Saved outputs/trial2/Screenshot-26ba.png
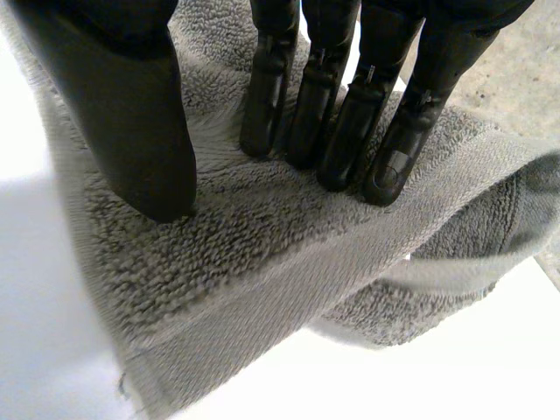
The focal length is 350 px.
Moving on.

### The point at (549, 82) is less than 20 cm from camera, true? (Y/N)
N

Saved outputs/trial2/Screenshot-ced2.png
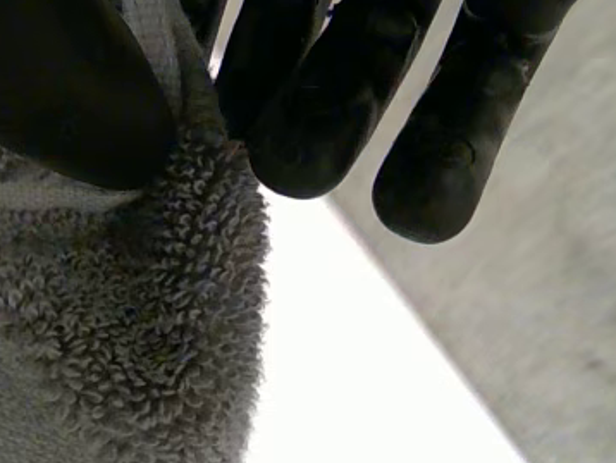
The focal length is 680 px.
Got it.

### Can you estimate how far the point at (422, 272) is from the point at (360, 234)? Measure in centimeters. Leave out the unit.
7.3

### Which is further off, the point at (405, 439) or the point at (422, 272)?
point at (422, 272)

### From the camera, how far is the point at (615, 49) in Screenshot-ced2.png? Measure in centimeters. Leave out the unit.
58.0

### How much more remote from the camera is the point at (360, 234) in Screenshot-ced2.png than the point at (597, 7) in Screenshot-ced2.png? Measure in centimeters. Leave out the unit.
12.8

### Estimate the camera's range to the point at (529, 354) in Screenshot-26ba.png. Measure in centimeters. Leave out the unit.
36.3

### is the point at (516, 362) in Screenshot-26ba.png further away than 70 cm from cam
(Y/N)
N

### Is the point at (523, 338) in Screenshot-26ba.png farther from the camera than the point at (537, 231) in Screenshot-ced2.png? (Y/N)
N

